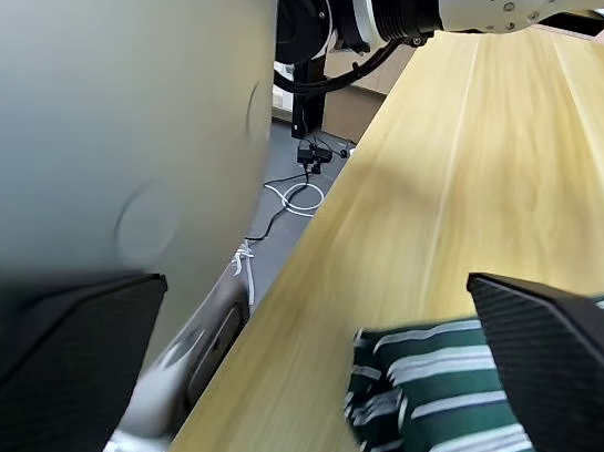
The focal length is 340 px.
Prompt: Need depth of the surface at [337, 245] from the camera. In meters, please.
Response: 0.245 m

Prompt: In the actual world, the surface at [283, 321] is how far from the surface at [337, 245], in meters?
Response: 0.073 m

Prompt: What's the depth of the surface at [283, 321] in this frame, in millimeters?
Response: 200 mm

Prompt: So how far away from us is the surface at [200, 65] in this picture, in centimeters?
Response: 10.8 cm

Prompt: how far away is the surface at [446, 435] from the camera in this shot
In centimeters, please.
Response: 14.8 cm

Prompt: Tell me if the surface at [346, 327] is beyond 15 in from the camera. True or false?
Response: false

